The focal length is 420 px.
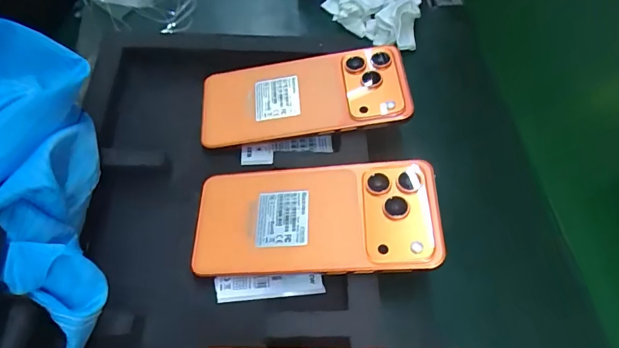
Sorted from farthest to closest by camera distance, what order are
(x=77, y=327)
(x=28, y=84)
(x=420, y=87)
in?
(x=420, y=87) → (x=28, y=84) → (x=77, y=327)

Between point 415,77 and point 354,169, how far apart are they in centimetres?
21.6

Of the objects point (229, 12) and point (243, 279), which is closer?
point (243, 279)

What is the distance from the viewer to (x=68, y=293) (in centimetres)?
22.5

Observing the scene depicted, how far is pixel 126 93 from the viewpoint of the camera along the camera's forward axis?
357mm

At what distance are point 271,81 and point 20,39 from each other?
16.9 centimetres

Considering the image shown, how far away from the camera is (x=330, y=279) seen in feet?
0.941

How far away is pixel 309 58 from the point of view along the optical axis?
351mm

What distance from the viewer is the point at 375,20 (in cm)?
40.8

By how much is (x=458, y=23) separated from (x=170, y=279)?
36.9cm

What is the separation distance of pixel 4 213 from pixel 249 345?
0.151m

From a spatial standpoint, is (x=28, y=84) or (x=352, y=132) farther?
(x=352, y=132)

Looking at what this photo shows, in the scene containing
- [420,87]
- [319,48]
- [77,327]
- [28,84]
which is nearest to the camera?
[77,327]

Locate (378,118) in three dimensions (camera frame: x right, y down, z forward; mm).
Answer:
(51, -41, 311)

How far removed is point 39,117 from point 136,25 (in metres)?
0.185

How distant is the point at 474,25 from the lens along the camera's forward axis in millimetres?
445

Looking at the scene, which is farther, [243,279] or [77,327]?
[243,279]

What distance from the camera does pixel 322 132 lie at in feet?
1.054

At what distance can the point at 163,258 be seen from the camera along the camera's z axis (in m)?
0.288

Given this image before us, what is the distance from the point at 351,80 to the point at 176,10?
199 millimetres

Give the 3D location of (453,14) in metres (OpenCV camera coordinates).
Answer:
(0.147, -0.163, 0.431)

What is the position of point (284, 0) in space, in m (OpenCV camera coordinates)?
(-0.028, -0.198, 0.484)

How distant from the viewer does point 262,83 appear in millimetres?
345
